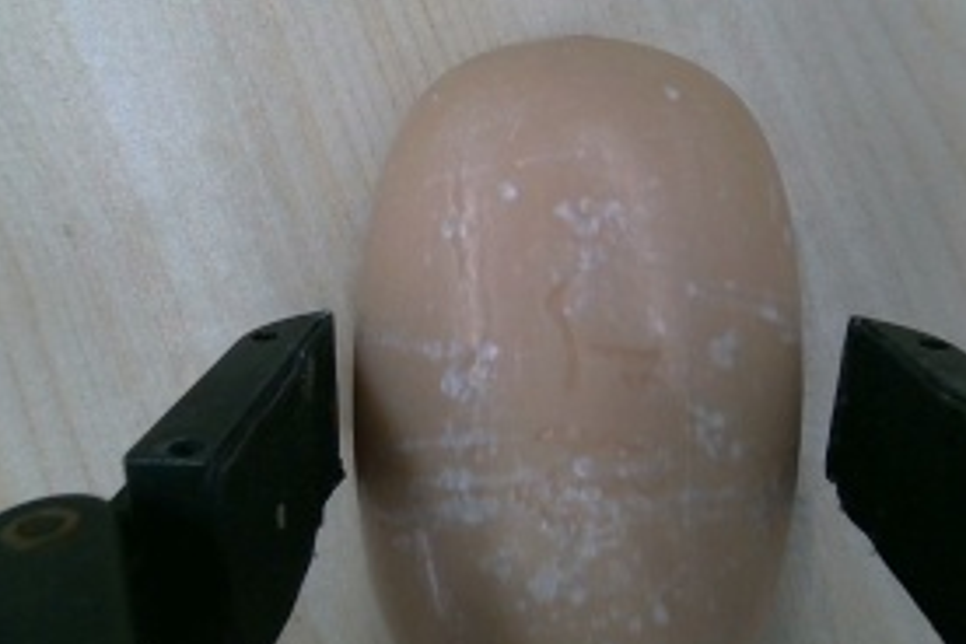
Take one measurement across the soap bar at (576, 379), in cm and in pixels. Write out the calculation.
Actual span: about 4.7 cm
Edge pixels: (355, 379), (799, 379)
Span in the image = 799 - 355 = 444 px
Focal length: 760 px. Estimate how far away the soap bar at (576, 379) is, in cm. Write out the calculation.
Depth = focal length * actual span / span in the image = 760 * 4.7 / 444 = 8.0 cm
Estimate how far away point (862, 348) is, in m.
0.09
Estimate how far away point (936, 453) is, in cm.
7.5
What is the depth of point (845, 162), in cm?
11.7
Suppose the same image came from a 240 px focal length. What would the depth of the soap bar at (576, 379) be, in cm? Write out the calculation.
Depth = focal length * actual span / span in the image = 240 * 4.7 / 444 = 2.5 cm
